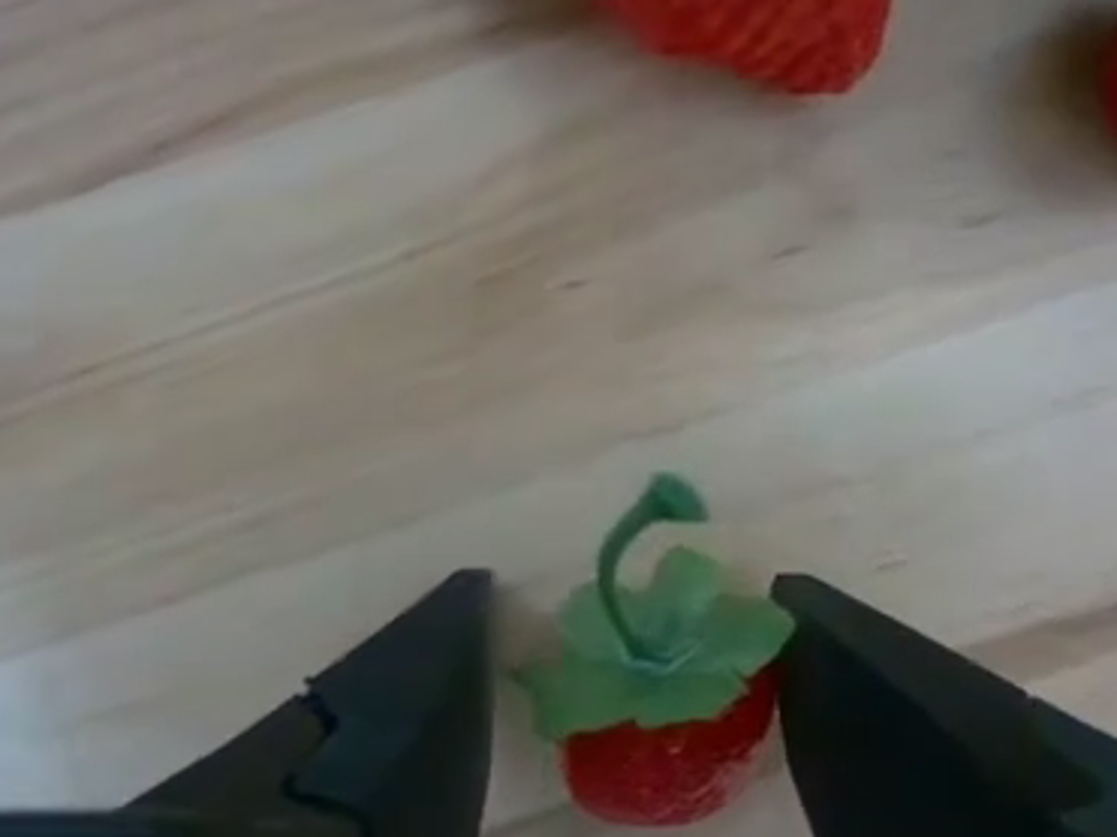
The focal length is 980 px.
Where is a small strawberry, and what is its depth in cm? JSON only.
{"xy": [654, 693], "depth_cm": 9.9}
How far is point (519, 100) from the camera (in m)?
0.105
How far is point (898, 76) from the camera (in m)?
0.108
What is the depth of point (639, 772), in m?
0.103
